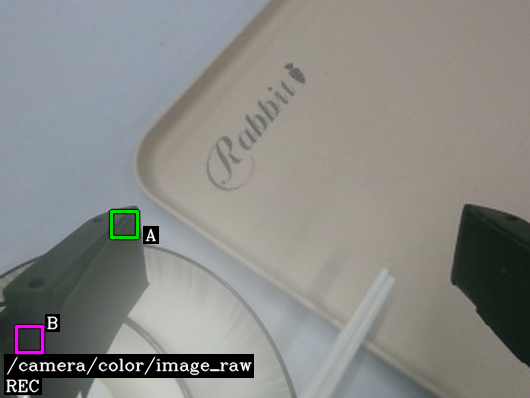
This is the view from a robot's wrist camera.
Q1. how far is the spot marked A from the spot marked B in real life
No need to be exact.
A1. 0.03 m.

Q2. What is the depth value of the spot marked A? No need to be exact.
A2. 0.08 m.

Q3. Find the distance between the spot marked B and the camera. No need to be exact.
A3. 0.06 m.

